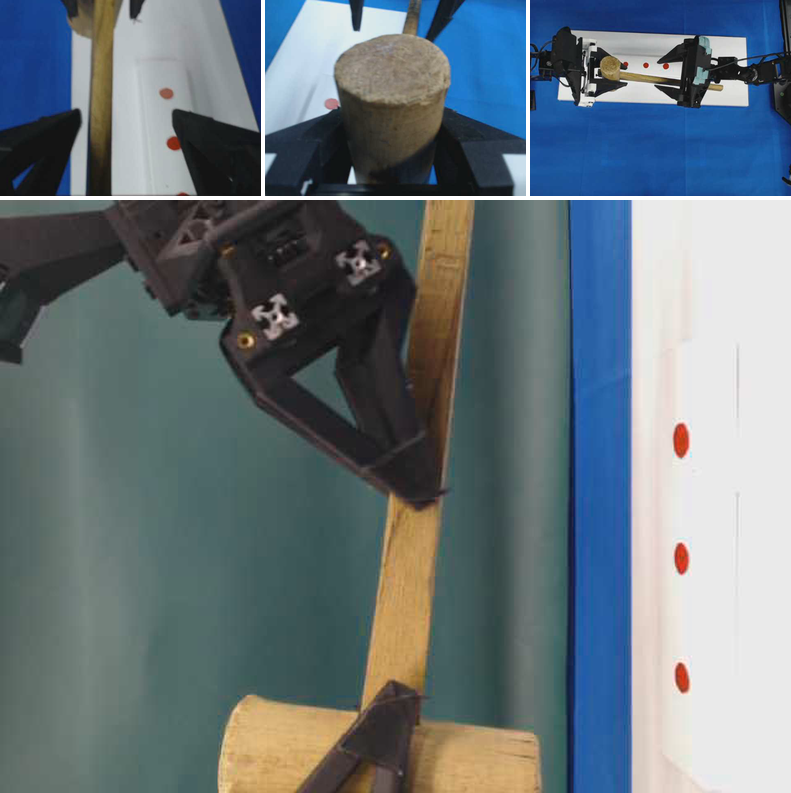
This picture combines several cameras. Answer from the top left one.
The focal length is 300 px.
Checking: how far is the surface at 243,76 from my camera right now, in cm? Reply in plain English. Answer: 39.3 cm from the camera.
Depth reading at the surface at 74,168, in cm? Reply in plain English. Answer: About 32.5 cm from the camera.
Tell me the distance from the viewpoint to the surface at 87,49. (Unit: cm) Reply in plain English. Answer: Roughly 39.6 cm.
What distance separates the surface at 49,66 from the camera, in cm? Reply in plain English. Answer: Its depth is about 37.8 cm.
